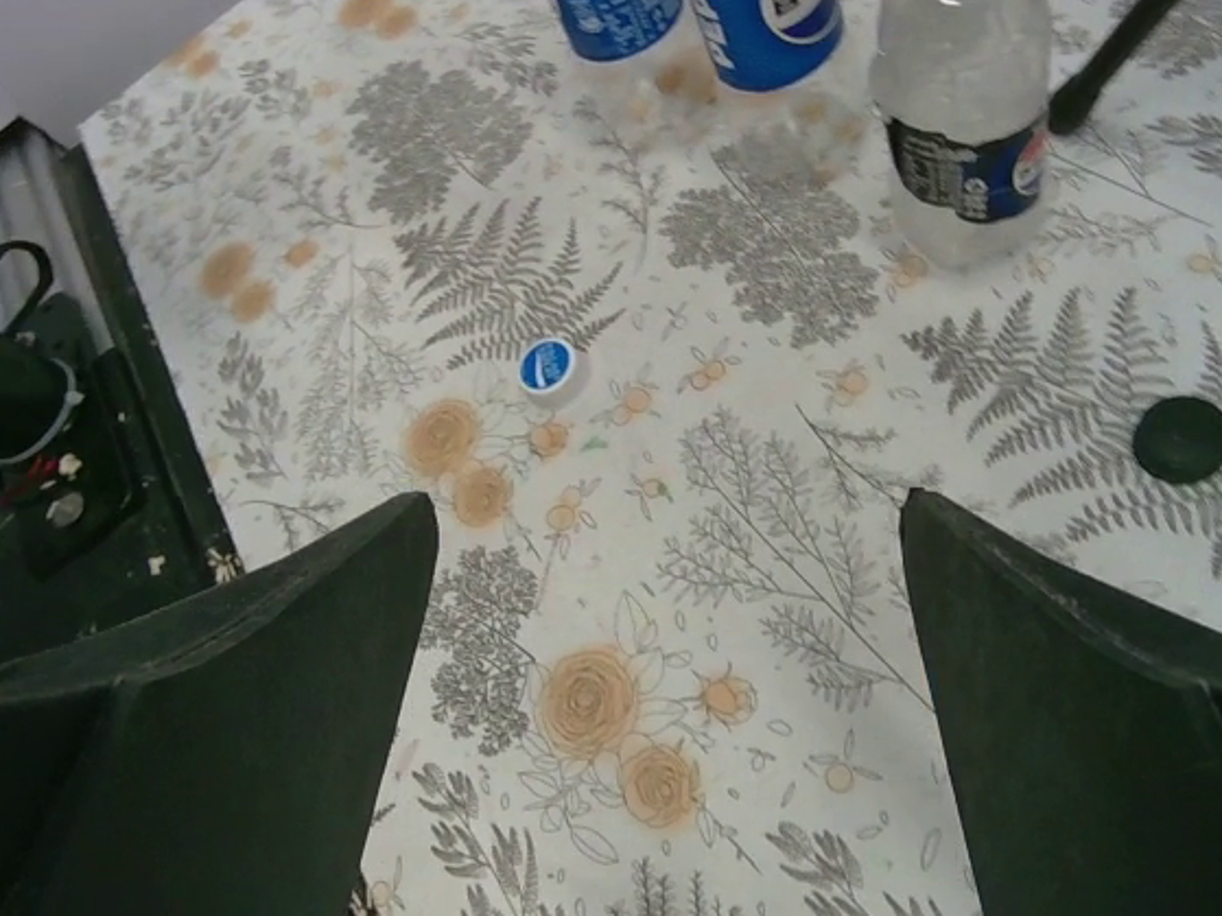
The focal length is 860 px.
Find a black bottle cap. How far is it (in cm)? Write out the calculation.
Pixel: (1183, 436)
Edge pixels: (1162, 480), (1201, 401)
Size in the image = sqrt((1201 - 1162)^2 + (480 - 401)^2) = 88 px
Actual size: about 3.0 cm
Depth = focal length * actual size / size in the image = 860 * 3.0 / 88 = 29.3 cm
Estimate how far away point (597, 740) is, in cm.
32.0
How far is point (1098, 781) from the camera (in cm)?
8.1
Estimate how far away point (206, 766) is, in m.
0.078
